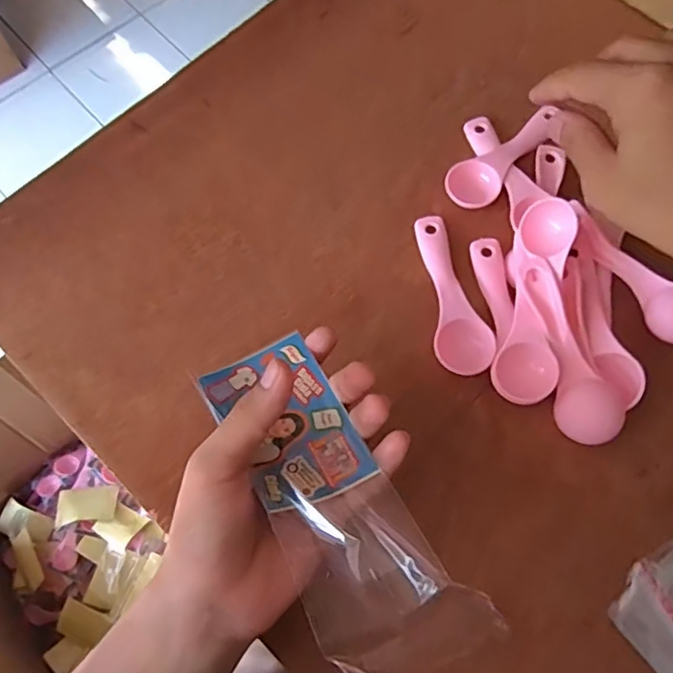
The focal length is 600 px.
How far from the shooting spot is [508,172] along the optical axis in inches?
16.52

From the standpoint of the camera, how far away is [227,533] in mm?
261

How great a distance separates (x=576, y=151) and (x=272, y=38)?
0.291 metres

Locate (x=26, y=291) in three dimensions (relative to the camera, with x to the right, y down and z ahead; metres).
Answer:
(-0.211, -0.030, 0.407)

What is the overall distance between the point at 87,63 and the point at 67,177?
1845 millimetres

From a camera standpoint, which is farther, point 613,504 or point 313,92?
point 313,92

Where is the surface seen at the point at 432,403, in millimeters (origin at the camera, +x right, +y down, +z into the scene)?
(59, 41, 369)

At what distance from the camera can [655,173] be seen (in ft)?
0.899

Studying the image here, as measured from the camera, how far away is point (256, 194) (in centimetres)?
43.6

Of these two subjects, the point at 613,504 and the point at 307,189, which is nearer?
the point at 613,504

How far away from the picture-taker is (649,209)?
10.95 inches

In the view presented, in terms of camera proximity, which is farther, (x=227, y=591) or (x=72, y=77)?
(x=72, y=77)

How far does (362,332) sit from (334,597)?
18.5 cm

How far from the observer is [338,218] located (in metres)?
0.426

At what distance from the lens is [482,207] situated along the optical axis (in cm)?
41.5

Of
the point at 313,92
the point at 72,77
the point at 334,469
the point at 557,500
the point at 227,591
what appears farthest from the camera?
the point at 72,77

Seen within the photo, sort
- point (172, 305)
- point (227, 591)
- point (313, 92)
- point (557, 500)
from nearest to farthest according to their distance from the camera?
point (227, 591)
point (557, 500)
point (172, 305)
point (313, 92)

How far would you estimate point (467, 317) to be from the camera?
14.91 inches

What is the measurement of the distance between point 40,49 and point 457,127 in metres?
2.114

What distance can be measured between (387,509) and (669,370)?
216 mm

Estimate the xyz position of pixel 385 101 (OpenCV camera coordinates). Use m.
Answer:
(0.038, -0.184, 0.472)

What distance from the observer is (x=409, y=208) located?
0.425 meters

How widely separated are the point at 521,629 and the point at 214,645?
0.171 meters
